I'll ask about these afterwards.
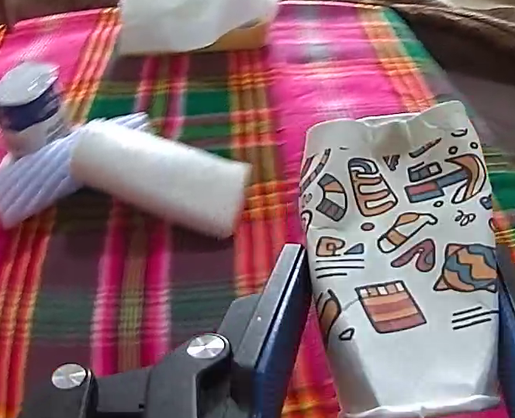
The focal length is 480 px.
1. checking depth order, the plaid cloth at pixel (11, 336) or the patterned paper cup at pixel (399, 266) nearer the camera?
The patterned paper cup
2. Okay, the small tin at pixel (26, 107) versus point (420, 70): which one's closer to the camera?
The small tin at pixel (26, 107)
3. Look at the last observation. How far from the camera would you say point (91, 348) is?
0.219 m
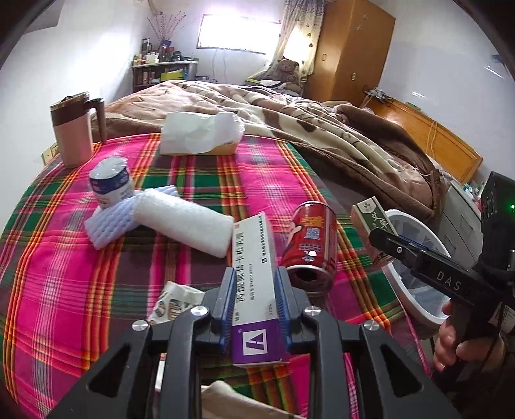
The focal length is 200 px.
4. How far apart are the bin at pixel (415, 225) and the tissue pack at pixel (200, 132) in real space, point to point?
0.460 m
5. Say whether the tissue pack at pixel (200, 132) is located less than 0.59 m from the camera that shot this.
Yes
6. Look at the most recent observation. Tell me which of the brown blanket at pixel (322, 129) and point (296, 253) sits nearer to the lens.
Point (296, 253)
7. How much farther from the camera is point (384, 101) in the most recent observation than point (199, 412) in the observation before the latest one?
1.250 m
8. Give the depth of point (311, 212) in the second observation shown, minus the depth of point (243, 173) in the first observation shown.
-0.086 m
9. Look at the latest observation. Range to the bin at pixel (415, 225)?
0.321 m
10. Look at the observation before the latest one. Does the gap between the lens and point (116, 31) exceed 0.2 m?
Yes
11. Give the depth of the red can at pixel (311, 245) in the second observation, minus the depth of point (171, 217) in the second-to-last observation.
-0.100 m
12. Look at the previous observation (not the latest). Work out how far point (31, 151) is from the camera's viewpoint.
0.279 m
